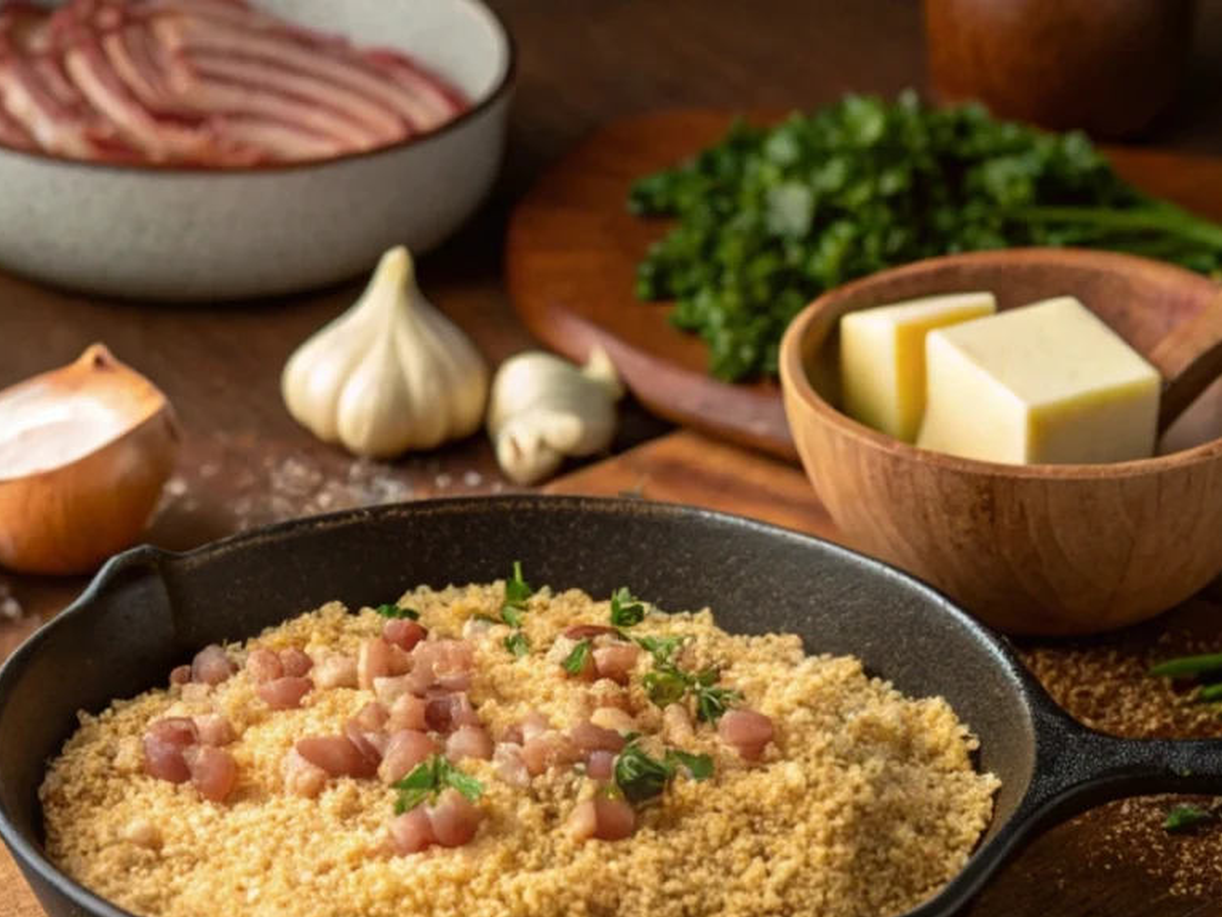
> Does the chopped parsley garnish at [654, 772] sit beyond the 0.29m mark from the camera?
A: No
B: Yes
B
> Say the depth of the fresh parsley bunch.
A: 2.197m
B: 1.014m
B
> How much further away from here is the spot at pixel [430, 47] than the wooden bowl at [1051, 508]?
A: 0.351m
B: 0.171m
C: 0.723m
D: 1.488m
A
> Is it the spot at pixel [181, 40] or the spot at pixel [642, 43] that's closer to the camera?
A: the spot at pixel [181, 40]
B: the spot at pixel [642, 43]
A
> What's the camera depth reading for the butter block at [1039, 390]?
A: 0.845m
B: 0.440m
A
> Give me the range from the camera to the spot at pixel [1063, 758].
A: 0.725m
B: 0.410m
A
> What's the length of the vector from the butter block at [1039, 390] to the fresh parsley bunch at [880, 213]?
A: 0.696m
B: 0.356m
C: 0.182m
C
